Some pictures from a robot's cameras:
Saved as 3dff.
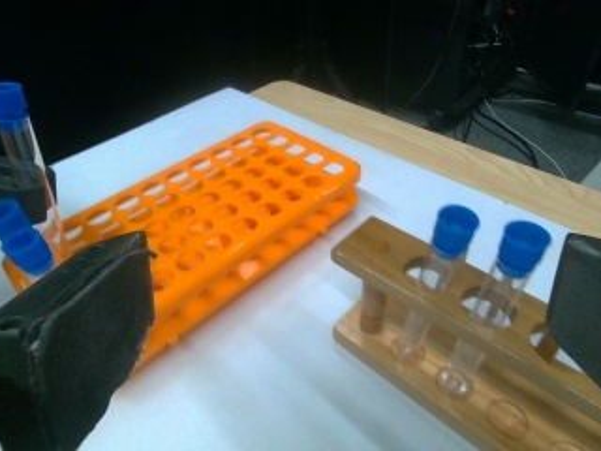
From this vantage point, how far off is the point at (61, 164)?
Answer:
That's 0.455 m.
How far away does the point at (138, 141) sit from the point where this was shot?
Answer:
Depth: 0.480 m.
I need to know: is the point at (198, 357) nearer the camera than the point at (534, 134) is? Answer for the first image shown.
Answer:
yep
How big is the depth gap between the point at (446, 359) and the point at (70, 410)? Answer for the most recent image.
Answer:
Roughly 0.169 m.
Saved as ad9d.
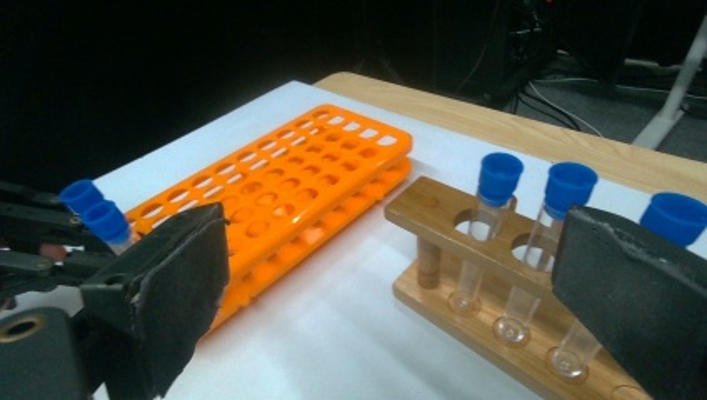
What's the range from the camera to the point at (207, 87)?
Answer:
Looks like 1.143 m.
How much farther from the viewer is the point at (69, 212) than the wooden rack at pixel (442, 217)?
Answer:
About 0.047 m.
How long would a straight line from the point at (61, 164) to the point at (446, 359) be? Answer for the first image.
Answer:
Roughly 0.439 m in a straight line.
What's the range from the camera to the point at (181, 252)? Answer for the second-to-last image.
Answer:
0.267 m, roughly.
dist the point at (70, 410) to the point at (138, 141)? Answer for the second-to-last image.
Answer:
Approximately 0.463 m.
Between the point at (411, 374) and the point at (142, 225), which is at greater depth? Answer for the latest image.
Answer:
Probably the point at (142, 225).
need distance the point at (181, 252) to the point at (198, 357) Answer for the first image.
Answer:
Looks like 0.069 m.
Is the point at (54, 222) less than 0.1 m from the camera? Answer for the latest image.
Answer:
nope
